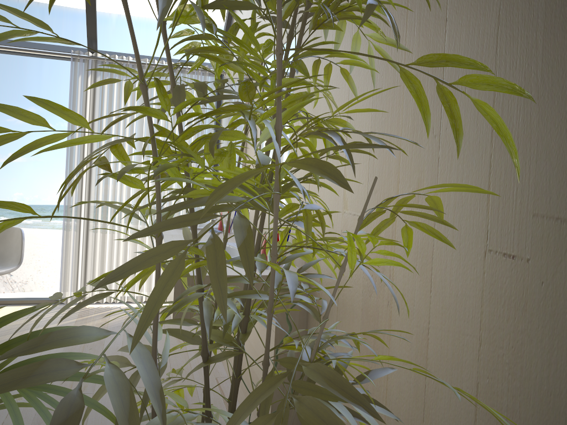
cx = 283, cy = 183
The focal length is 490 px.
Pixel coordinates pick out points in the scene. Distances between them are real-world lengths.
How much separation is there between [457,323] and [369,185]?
1.78 ft

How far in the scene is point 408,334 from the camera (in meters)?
1.24

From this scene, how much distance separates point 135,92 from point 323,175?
401cm

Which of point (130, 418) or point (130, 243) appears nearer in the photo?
point (130, 418)

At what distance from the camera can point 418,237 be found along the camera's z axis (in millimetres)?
1218

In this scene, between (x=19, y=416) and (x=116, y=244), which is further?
(x=116, y=244)

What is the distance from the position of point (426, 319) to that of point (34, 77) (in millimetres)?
14331

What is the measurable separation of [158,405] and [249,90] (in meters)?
0.32

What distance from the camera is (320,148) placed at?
6.29ft

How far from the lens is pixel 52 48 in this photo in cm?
404

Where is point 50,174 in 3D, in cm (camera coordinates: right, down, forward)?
(-640, -23, 1344)

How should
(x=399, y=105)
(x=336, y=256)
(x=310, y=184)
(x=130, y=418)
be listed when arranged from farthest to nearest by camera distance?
(x=310, y=184)
(x=399, y=105)
(x=336, y=256)
(x=130, y=418)

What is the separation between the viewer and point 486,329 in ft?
3.17

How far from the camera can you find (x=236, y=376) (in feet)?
2.60

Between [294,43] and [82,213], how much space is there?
2.59 m

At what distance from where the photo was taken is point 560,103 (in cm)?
82

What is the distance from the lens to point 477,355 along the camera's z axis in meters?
0.99

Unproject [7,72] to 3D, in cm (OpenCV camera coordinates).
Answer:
(-729, -291, 1294)

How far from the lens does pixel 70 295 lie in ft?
13.3

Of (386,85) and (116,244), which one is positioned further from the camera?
(116,244)

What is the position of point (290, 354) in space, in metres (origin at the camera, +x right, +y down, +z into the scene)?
(0.01, 0.29, 0.82)

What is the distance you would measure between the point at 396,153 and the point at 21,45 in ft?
12.2

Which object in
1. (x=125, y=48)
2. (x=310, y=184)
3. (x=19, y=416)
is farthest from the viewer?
(x=125, y=48)
